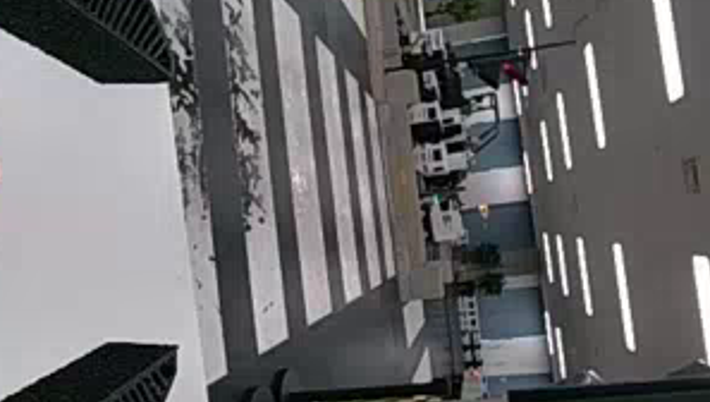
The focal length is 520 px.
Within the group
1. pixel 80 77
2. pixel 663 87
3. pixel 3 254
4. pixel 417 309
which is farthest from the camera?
pixel 417 309

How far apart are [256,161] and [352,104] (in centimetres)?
265.4

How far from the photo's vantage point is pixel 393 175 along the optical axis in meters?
7.046

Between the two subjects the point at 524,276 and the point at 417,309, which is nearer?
the point at 417,309

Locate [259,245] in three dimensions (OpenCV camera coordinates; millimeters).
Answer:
(-505, 235, 2760)

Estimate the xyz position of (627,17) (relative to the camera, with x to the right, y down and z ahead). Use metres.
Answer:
(2.504, -1.682, 4.727)

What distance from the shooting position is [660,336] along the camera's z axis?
4815 millimetres

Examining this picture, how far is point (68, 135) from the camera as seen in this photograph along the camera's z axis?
0.551 m

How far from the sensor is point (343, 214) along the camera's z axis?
4.440m

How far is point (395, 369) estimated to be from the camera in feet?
18.687

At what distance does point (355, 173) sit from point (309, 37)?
1393mm

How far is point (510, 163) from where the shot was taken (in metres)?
12.368

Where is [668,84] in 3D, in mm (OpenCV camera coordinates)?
(2378, -881, 3890)

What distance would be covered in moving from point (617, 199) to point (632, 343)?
1.636 m

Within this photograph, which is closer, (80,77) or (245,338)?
(80,77)

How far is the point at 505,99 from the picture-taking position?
485.54 inches

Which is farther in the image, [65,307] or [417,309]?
[417,309]

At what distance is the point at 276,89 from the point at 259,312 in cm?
142.4

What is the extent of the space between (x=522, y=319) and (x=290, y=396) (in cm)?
1095.6

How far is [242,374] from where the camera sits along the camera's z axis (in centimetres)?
238.8

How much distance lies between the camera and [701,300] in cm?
368.1

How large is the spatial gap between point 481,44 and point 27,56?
12.084 m

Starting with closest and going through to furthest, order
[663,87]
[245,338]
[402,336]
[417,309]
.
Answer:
[245,338] → [663,87] → [402,336] → [417,309]
